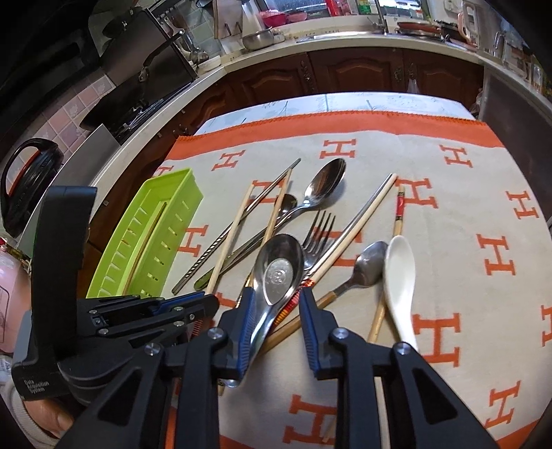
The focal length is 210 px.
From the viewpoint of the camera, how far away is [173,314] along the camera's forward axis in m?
0.12

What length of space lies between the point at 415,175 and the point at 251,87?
2.722ft

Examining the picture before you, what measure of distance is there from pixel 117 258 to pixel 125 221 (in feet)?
0.19

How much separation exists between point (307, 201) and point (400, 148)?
15.5cm

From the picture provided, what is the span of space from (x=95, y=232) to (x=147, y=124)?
296 mm

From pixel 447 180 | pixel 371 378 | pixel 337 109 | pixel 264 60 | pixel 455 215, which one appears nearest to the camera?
pixel 371 378

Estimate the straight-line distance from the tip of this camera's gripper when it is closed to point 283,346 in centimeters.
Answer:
5.4

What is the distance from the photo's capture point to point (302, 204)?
214mm

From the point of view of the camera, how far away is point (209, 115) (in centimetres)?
65.1

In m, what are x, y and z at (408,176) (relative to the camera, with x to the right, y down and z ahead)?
(0.150, -0.070, 0.200)

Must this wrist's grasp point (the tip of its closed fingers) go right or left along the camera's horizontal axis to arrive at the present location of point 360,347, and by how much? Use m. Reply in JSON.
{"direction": "right", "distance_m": 0.031}

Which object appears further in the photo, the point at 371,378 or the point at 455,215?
the point at 455,215

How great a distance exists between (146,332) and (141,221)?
26.2 centimetres

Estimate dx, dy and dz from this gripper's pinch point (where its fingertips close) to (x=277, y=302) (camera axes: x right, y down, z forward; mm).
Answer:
(-1, 15, 35)

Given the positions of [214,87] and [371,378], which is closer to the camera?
[371,378]

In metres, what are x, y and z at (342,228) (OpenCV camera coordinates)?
(0.062, -0.009, 0.193)

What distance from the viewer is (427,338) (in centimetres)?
11.6

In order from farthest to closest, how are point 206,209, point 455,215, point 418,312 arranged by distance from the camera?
point 206,209, point 455,215, point 418,312

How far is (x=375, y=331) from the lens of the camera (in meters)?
0.13

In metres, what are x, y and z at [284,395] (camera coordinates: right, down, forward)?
(0.005, 0.119, 0.127)

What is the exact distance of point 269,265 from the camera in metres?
0.18

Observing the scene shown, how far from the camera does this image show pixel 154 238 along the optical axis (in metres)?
0.21

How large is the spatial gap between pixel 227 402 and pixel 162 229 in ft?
0.63

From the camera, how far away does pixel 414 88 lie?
537 millimetres

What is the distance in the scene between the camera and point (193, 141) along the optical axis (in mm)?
419

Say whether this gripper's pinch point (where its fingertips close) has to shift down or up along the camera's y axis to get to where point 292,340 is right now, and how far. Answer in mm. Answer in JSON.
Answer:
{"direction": "down", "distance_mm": 44}

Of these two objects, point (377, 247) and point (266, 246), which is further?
point (266, 246)
